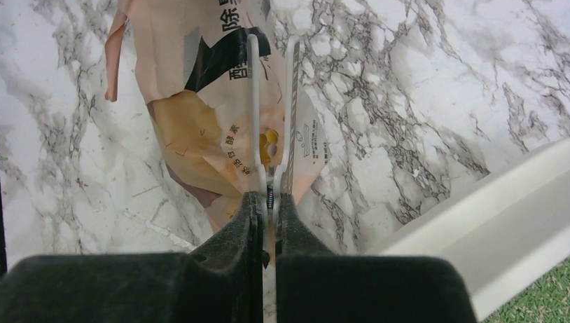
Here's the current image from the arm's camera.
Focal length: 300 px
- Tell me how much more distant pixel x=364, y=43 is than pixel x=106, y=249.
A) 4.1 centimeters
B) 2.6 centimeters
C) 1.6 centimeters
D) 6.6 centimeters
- D
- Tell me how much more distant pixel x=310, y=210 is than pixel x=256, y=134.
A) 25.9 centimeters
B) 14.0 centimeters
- B
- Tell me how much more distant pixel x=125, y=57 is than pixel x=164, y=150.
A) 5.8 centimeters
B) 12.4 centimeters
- B
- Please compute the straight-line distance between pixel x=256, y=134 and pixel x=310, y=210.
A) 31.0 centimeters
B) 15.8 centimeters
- B
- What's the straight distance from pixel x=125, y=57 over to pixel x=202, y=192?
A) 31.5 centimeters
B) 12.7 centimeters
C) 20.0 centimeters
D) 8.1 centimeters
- C
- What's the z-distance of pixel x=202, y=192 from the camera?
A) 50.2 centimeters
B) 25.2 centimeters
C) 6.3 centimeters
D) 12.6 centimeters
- B
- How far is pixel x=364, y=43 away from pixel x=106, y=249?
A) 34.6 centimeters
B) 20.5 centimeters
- A
